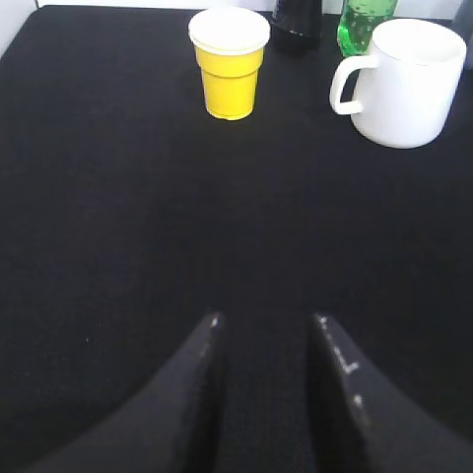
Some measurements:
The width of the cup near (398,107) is 10.6 cm.
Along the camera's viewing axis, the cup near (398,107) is 43.0 cm out.
